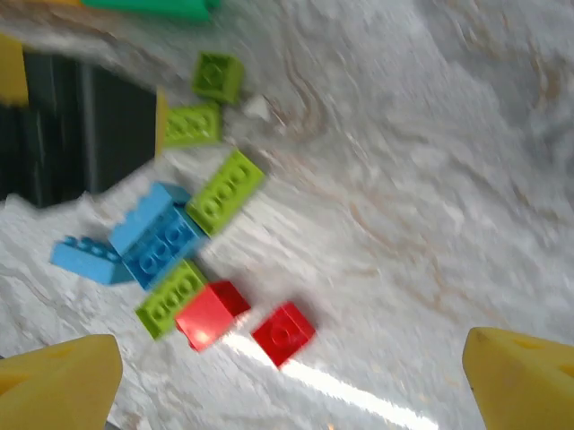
Question: If the blue brick at 86,257 were pulled directly toward the lime brick at 186,281, would it move to the right or left in the image?
(1) right
(2) left
Answer: 1

Question: Sorting the blue brick at 86,257 and the lime brick at 186,281 by pixel x in descending order, which comes first, the blue brick at 86,257 or the lime brick at 186,281?
(1) the blue brick
(2) the lime brick
Answer: 2

